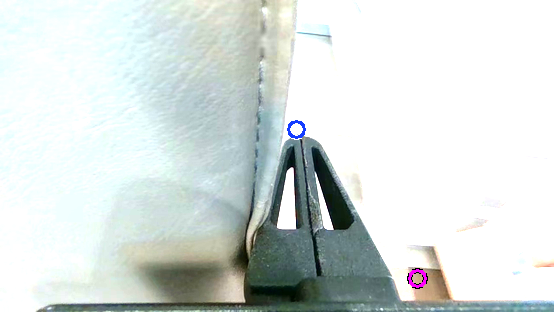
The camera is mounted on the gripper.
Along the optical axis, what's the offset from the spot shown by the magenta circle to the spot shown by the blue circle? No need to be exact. 457 millimetres.
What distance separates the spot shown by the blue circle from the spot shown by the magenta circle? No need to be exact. 728 millimetres.
